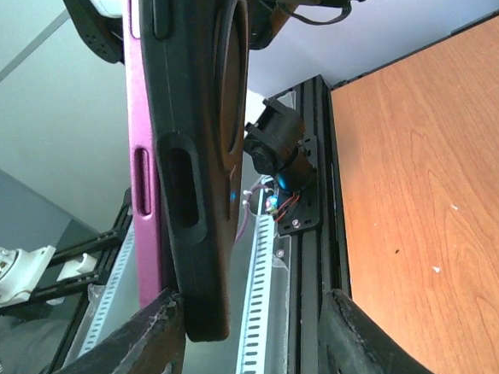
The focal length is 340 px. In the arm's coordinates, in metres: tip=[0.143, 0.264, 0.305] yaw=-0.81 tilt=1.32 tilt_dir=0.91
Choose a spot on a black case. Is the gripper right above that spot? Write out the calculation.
Black case: pixel (195, 37)
Where the gripper would land: (256, 300)
Gap right in the image: about 0.022 m (measured in the arm's xy plane; from this camera angle, the point appears left of the landing spot)
Gap up in the image: about 0.025 m
Image right, in the arm's axes = (cos(yaw), sin(yaw)) = (cos(-0.81), sin(-0.81)) = (0.689, -0.724)
Image up, in the arm's axes = (-sin(yaw), cos(yaw)) = (0.724, 0.689)
Move = gap right * image right + gap up * image up = 0.022 * (0.689, -0.724) + 0.025 * (0.724, 0.689) = (0.033, 0.001) m
New position = tip + move = (0.143, 0.264) + (0.033, 0.001) = (0.176, 0.265) m
Distance to move = sqrt(0.033^2 + 0.001^2) = 0.033 m
Lined up (within 0.02 m)? 0.033 >= 0.02, so no
